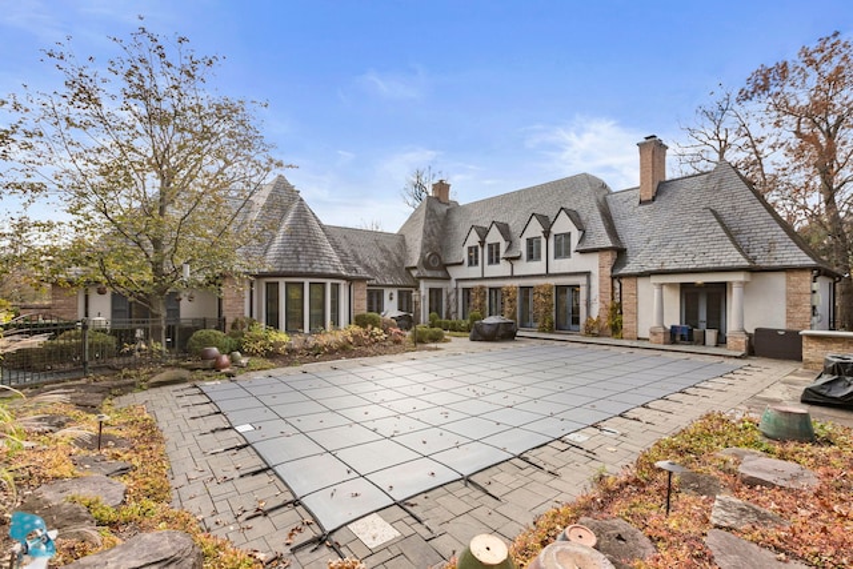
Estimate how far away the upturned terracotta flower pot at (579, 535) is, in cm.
244.3
